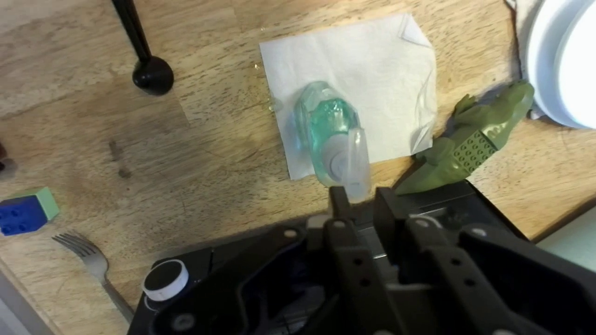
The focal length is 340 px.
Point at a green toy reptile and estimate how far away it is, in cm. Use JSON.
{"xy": [466, 145], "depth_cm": 32.2}
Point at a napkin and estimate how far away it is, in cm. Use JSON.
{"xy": [386, 93], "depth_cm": 34.7}
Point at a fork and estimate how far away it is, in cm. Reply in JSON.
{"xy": [97, 266], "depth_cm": 40.6}
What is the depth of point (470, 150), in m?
0.323
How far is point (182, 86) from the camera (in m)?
0.336
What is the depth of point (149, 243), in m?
0.403
